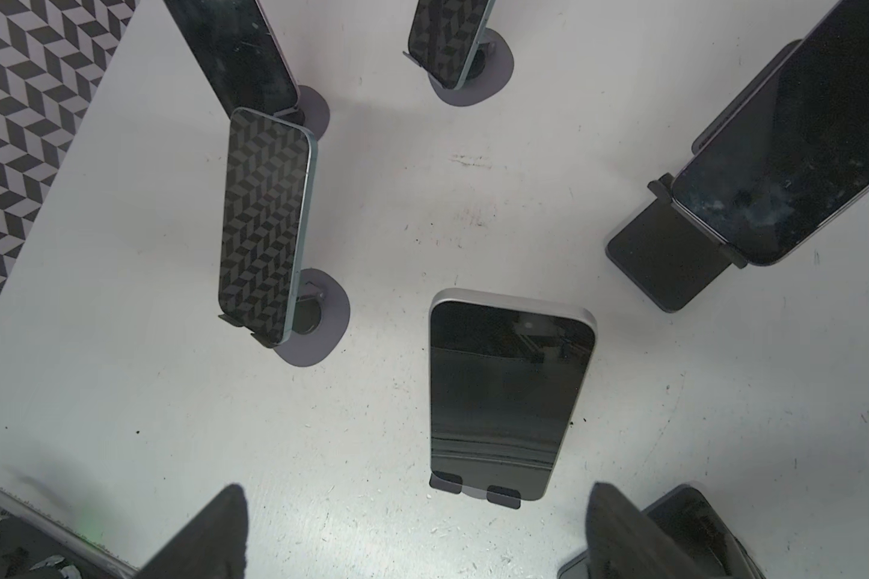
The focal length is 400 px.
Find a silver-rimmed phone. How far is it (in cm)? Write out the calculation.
Position in the image: (510, 394)
Edge pixels: (429, 386), (572, 413)
Size in pixels = √((572 − 429)² + (413 − 386)²) = 146 px
Real size ≈ 6.7 cm
Depth = focal length × real size / size in pixels = 400 × 6.7 / 146 = 18.4 cm
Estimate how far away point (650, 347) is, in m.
0.31
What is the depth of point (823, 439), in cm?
27.0
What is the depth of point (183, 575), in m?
0.07
